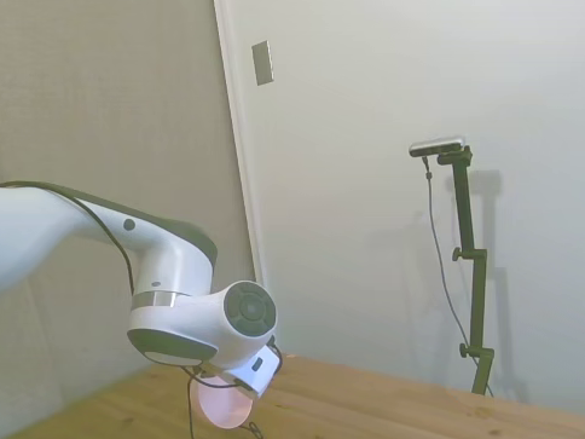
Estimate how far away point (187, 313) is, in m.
0.553
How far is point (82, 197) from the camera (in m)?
0.521
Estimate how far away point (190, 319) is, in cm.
55.2
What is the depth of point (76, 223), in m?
0.509
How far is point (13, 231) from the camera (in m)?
0.435
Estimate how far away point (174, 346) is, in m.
0.557
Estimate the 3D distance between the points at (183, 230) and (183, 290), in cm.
8.2
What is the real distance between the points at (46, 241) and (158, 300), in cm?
14.0
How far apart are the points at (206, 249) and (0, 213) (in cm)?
24.3
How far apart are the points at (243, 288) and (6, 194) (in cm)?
25.9
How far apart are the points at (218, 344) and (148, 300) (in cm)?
9.8
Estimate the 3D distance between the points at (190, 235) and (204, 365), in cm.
19.1
